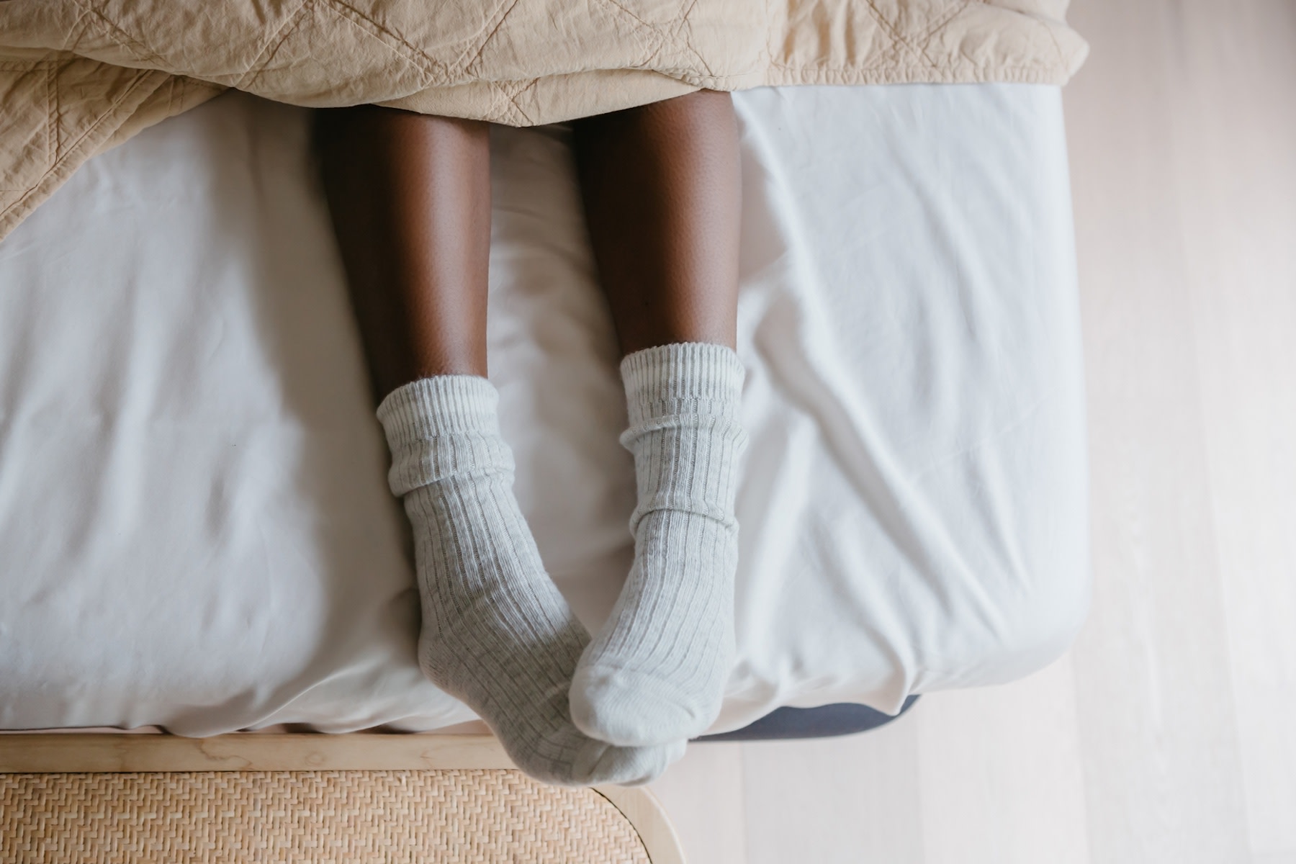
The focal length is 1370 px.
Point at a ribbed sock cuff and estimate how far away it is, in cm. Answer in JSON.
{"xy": [682, 381], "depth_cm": 98.2}
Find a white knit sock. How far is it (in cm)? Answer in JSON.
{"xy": [492, 586], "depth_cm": 92.9}
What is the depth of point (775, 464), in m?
1.024
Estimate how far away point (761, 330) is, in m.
1.070
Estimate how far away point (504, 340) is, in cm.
104.2
